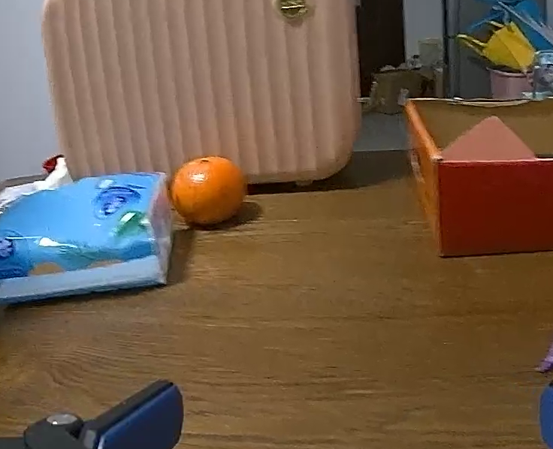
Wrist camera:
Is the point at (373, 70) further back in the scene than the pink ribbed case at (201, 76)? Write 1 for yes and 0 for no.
1
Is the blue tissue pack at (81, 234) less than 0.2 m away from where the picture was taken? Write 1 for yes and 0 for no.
0
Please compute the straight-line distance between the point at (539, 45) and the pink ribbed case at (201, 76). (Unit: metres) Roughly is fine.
Around 2.23 m.
